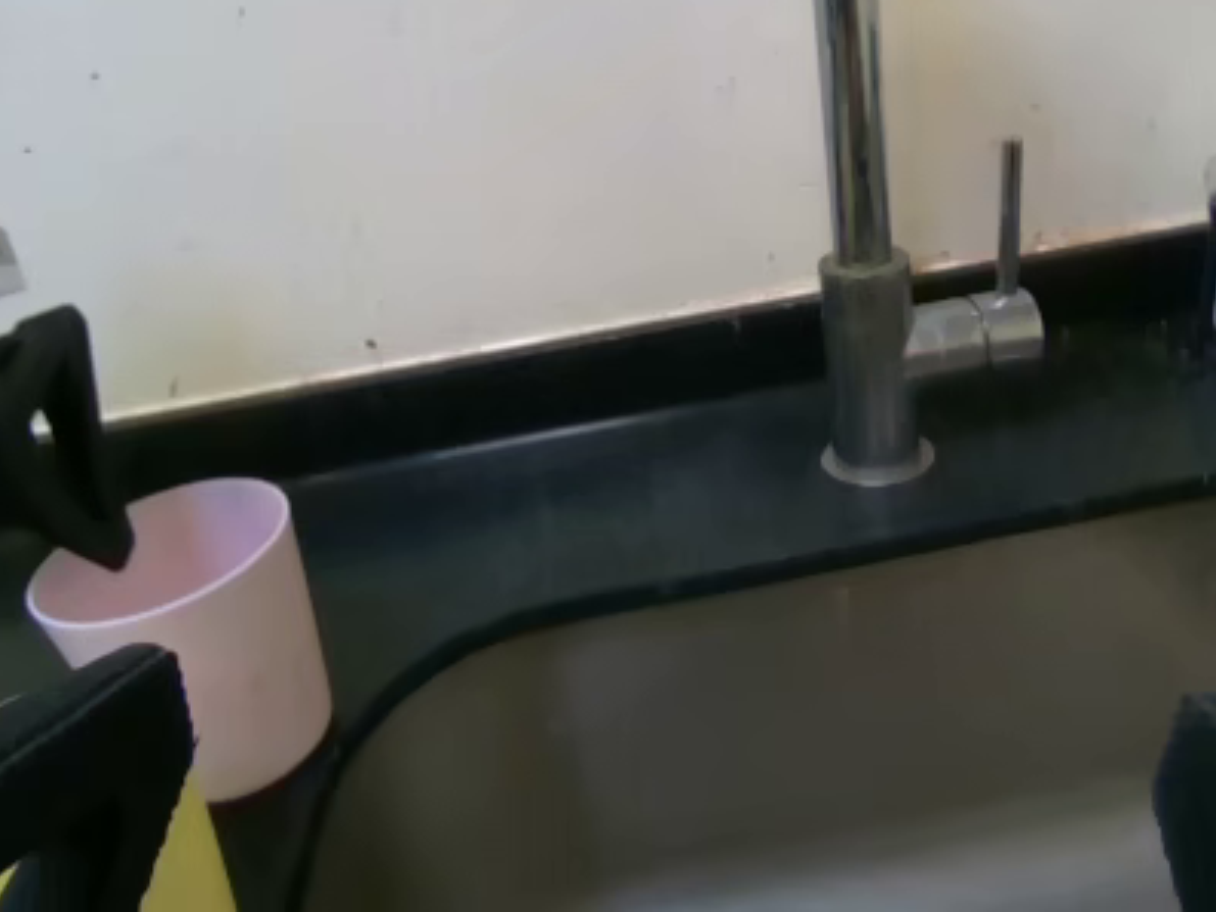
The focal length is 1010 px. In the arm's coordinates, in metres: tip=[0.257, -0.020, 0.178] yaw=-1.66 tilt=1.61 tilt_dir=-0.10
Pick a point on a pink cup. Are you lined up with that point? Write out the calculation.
Pink cup: at (197, 613)
Where the gripper would land, going straight down: below the image
Error right in the image: about -0.164 m
Error up in the image: about 0.159 m
Image right, in the arm's axes = (cos(yaw), sin(yaw)) = (cos(-1.66), sin(-1.66)) = (-0.089, -0.996)
Image up, in the arm's axes = (-sin(yaw), cos(yaw)) = (0.996, -0.089)
Move = error right * image right + error up * image up = -0.164 * (-0.089, -0.996) + 0.159 * (0.996, -0.089) = (0.173, 0.149) m
Goal = tip + move = (0.257, -0.020) + (0.173, 0.149) = (0.430, 0.129) m
Length of the move = sqrt(0.173^2 + 0.149^2) = 0.228 m
Lined up (within 0.02 m)? 0.228 >= 0.02, so no
